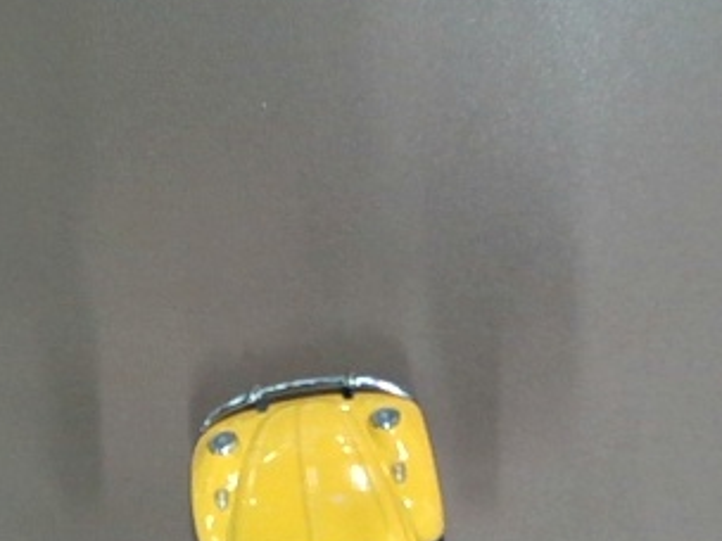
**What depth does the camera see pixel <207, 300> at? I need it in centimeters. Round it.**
19

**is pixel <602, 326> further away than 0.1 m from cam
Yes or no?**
yes

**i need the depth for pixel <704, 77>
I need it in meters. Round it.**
0.19

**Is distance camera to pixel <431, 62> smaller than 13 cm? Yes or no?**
no

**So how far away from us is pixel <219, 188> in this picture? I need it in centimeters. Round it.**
19

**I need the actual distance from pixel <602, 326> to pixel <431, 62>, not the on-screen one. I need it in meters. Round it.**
0.06

